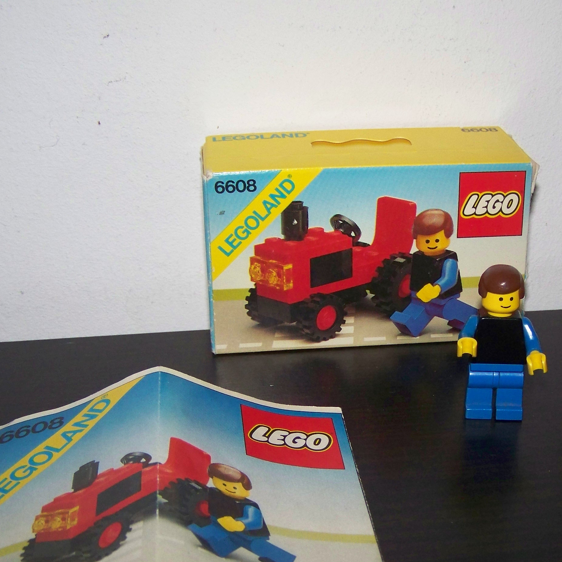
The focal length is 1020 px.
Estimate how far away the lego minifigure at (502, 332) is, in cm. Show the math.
Endpoints: (492, 265), (511, 420)
Real size ≈ 4.3 cm
Size in the image = √((511 − 492)² + (420 − 265)²) = 156 px
Distance = focal length × real size / size in the image = 1020 × 4.3 / 156 = 28.1 cm
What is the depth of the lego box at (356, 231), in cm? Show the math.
Endpoints: (205, 244), (527, 229)
Real size ≈ 10.5 cm
Size in the image = √((527 − 205)² + (244 − 229)²) = 322 px
Distance = focal length × real size / size in the image = 1020 × 10.5 / 322 = 33.3 cm
